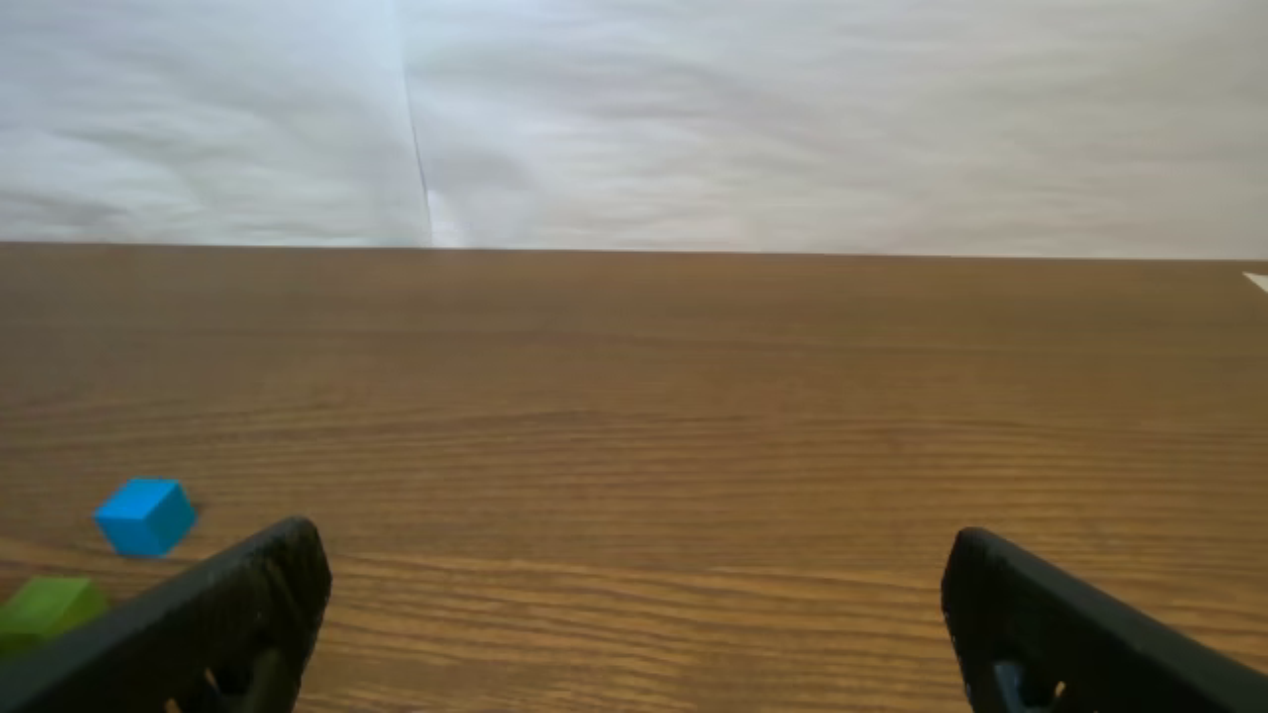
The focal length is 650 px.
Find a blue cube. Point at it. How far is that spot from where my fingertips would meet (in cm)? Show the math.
Where the fingertips would meet: pixel (633, 562), depth ≈ 9.9 cm
Blue cube: pixel (147, 511), depth ≈ 31.3 cm
Ahead = object depth − fingertip depth = 31.3 − 9.9 = 21.4 cm
Right of the fingertips ≈ -23.5 cm
Down from the fingertips ≈ 4.2 cm
Distance = √(ahead² + right² + down²) = √(21.4² + (-23.5)² + 4.2²) = 32.1 cm
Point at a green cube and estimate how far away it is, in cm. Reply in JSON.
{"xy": [54, 603], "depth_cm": 26.6}
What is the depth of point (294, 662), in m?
0.091
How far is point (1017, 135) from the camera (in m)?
0.554
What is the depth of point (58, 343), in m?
0.497
